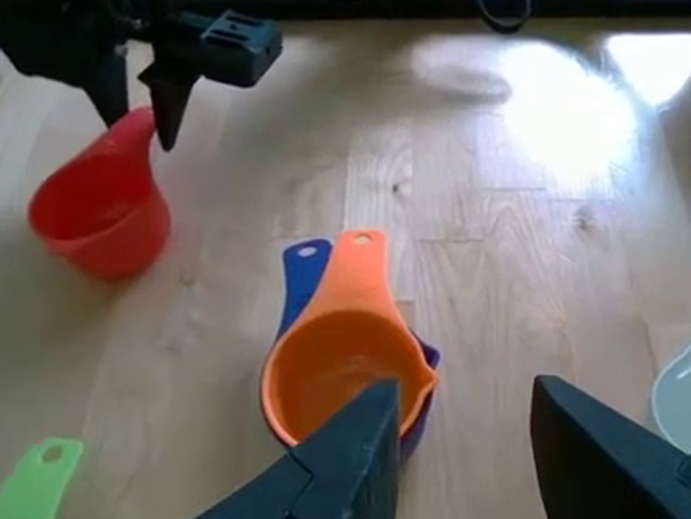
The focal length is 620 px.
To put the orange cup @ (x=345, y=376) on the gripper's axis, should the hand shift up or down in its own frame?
In the gripper frame, pointing straight at the orange cup @ (x=345, y=376) requires the gripper to move down.
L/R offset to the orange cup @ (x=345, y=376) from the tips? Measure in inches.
I need to move sideways to line up with the orange cup @ (x=345, y=376), and the move is 1.9 in to the left.
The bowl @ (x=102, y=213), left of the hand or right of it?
With respect to the fingers, the bowl @ (x=102, y=213) is located on the left.
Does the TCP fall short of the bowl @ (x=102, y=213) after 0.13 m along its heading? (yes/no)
Yes.
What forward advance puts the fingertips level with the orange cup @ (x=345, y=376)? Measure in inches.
Along where the gripper points, the separation between its tips and the orange cup @ (x=345, y=376) is 7.4 in.
